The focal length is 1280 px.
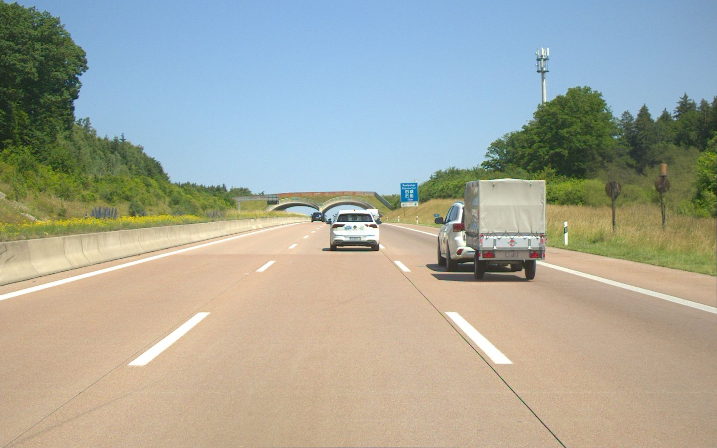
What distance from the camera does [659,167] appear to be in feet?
169

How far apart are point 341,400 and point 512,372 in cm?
237

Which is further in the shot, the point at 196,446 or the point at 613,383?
the point at 613,383

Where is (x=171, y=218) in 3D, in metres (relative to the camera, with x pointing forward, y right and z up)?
(49.13, -7.08, 0.04)

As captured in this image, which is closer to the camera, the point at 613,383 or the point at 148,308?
the point at 613,383

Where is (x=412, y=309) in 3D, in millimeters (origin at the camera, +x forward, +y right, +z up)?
(19045, 832, -1331)

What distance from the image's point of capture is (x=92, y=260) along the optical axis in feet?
106

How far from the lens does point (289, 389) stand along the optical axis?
10.8m

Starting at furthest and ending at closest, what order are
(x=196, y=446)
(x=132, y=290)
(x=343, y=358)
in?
(x=132, y=290)
(x=343, y=358)
(x=196, y=446)

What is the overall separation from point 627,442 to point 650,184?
4443 cm

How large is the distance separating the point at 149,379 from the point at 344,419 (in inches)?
106

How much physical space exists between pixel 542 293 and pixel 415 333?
7655 millimetres

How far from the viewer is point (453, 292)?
22600mm

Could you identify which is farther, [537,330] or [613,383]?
[537,330]

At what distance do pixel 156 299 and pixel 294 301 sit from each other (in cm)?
242

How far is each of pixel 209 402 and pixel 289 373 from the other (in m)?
1.78

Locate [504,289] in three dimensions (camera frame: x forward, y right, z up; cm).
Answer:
(2391, 277, -129)

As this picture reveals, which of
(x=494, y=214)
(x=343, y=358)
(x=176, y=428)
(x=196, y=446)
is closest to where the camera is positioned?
(x=196, y=446)

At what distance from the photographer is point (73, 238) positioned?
3103 cm

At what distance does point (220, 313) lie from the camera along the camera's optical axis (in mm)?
18275

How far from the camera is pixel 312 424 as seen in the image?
9.04m

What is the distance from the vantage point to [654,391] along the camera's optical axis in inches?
427

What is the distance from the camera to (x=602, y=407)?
390 inches
